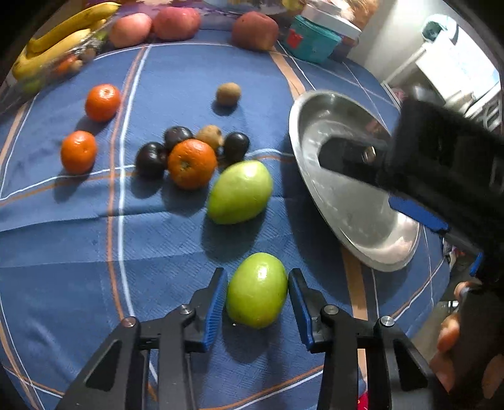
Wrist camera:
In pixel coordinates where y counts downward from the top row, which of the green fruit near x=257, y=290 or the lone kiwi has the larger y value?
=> the green fruit
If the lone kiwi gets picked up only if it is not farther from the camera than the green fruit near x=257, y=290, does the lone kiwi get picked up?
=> no
